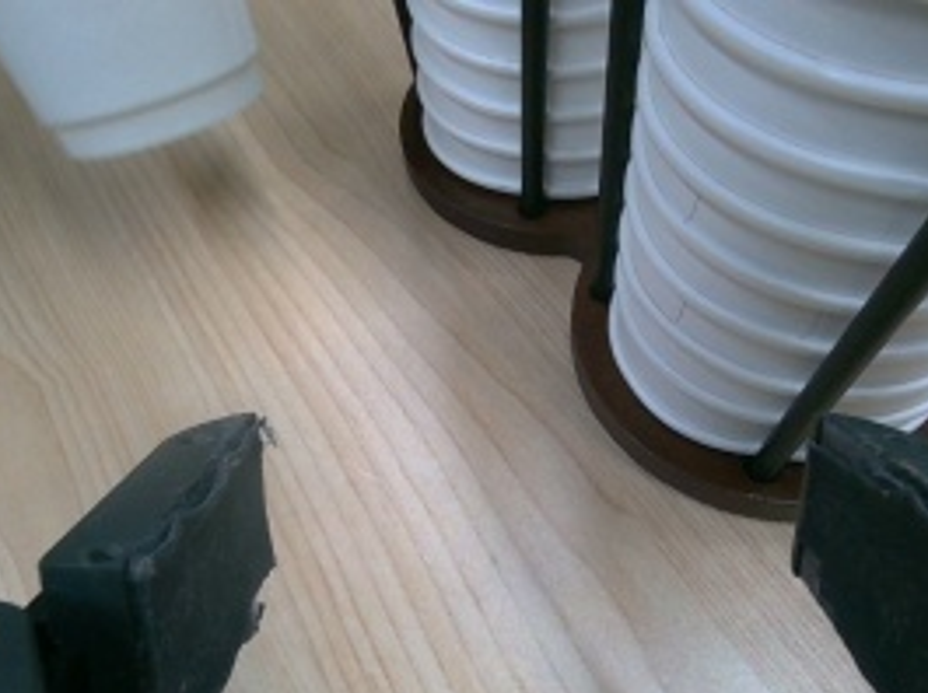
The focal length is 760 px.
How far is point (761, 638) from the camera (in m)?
0.174
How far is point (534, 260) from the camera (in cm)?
23.4
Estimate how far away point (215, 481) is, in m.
0.081
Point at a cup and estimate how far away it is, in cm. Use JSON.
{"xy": [131, 71], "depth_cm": 19.2}
